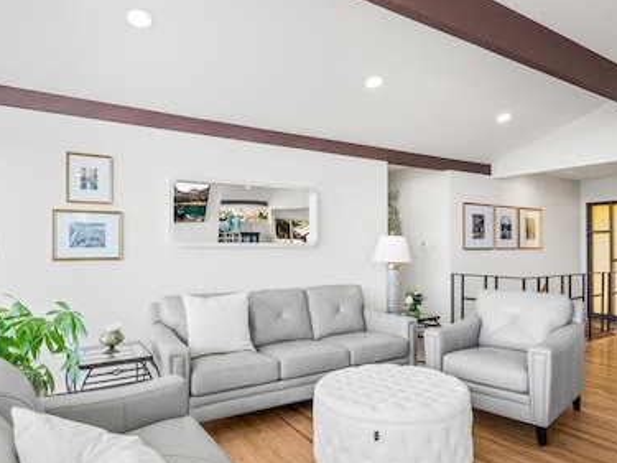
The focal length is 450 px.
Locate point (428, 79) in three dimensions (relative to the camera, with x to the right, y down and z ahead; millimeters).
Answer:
(1050, -1301, 3879)

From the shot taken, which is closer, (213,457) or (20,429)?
(20,429)

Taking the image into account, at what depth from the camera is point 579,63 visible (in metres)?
3.49

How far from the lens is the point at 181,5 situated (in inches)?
109

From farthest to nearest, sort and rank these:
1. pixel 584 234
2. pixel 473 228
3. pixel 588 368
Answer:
1. pixel 584 234
2. pixel 473 228
3. pixel 588 368

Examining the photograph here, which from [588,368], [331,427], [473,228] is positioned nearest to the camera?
[331,427]

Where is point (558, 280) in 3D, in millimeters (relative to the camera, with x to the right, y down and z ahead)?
(3836, 758, 6677)

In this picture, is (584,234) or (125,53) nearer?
(125,53)

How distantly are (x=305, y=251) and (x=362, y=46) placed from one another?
6.64 ft

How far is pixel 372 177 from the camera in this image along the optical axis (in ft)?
16.4

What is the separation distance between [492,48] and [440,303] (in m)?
3.51

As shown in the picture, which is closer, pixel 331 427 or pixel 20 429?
pixel 20 429

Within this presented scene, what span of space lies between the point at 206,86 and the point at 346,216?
6.45 feet

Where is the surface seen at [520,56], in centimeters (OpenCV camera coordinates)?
(146, -119, 304)

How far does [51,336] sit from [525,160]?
5.43m

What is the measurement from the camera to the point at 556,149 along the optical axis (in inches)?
206

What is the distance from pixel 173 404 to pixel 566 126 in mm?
5140

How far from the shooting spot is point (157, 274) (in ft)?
12.6

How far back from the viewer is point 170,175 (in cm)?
391

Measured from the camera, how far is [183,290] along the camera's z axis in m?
3.95

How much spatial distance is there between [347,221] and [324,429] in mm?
2780

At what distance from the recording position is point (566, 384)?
285 centimetres

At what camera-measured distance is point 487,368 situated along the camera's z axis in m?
2.92
